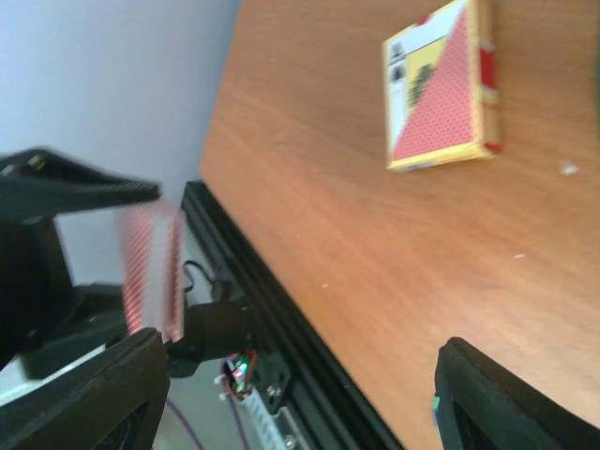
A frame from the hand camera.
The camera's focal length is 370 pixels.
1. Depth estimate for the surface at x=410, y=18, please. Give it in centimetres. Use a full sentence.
In camera coordinates, the surface at x=410, y=18 has a depth of 26.2 centimetres.
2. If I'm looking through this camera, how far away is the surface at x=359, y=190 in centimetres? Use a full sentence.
The surface at x=359, y=190 appears at a camera distance of 29.6 centimetres.
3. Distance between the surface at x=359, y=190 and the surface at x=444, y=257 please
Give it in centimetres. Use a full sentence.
The actual distance between the surface at x=359, y=190 and the surface at x=444, y=257 is close to 9.1 centimetres.
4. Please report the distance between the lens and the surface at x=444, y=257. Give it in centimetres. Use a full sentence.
The estimated depth of the surface at x=444, y=257 from the camera is 23.3 centimetres.
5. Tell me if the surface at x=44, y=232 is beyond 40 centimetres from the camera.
no
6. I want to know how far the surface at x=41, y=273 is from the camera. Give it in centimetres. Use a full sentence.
Seen from the camera, the surface at x=41, y=273 lies at a depth of 21.0 centimetres.
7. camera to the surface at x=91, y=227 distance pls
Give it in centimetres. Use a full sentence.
The surface at x=91, y=227 appears at a camera distance of 58.7 centimetres.
